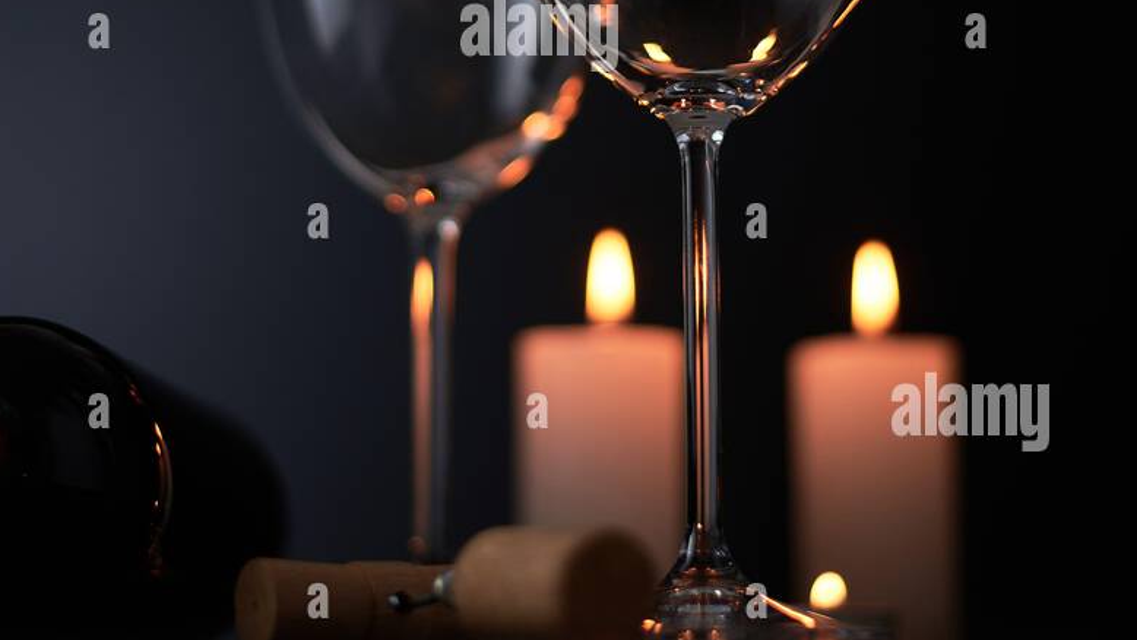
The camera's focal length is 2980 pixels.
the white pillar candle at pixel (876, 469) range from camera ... 83.3 cm.
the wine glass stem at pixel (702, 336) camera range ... 61.9 cm.
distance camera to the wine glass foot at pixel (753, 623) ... 60.1 cm.
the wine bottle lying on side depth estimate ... 64.8 cm.
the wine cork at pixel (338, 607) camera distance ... 62.7 cm.
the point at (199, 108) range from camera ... 102.6 cm.
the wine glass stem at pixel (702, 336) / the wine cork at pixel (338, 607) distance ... 9.5 cm.
